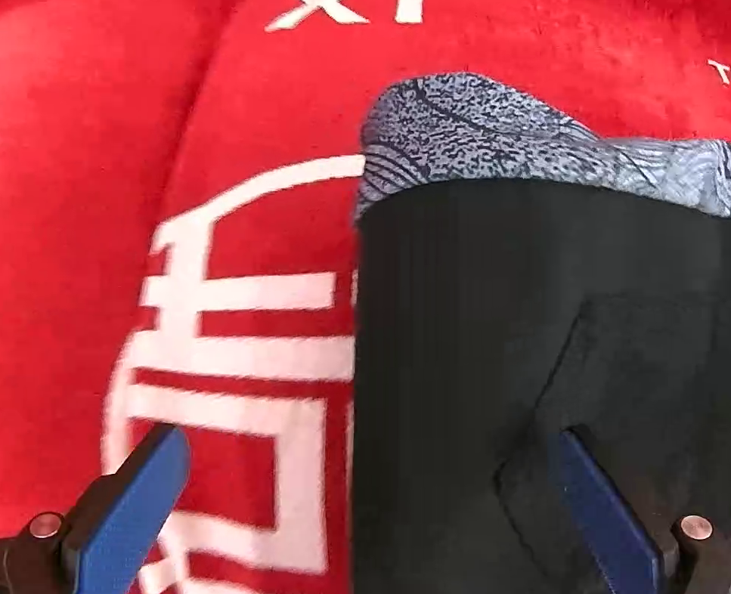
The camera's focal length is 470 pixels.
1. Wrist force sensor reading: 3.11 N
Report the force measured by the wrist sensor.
3.11 N
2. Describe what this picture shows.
A black piece of cloth with a grey patterned band along its top edge lies on a red plush cover with white markings, with two blue-padded gripper jaws at the bottom.
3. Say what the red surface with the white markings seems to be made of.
Soft, plush fabric
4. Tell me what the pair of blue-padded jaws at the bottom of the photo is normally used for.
They are normally used for gripping and picking up objects.
5. Distance, the red plush cover at x=138, y=81 to pixel x=670, y=428? A rough figure will do.
Somewhere around 32 cm.
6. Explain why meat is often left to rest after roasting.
Resting lets the juices settle back through the meat, so less runs out when it is carved.
7. What's the range from the camera to the red plush cover at x=138, y=81? A rough figure will do.
24 cm, roughly.
